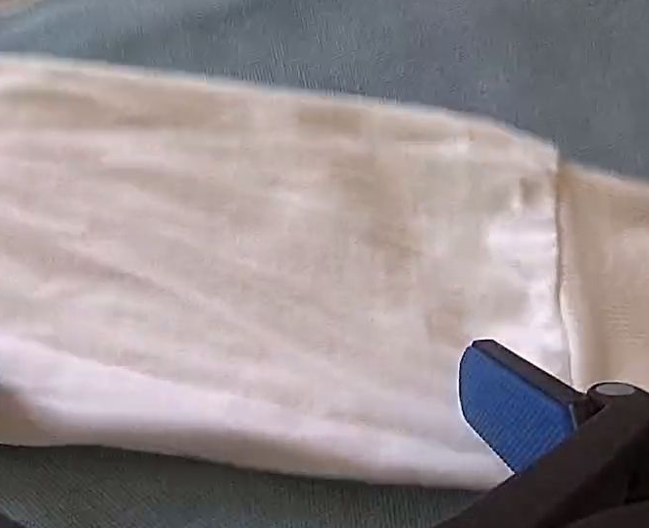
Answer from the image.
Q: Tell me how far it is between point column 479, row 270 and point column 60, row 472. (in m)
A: 0.110
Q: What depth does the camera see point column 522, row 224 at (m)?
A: 0.185
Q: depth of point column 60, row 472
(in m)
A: 0.150
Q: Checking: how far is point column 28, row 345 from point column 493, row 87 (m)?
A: 0.157
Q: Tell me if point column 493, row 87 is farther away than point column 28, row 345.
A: yes
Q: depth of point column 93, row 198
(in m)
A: 0.179
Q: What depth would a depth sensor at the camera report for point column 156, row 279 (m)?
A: 0.169
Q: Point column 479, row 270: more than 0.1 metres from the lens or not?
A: yes
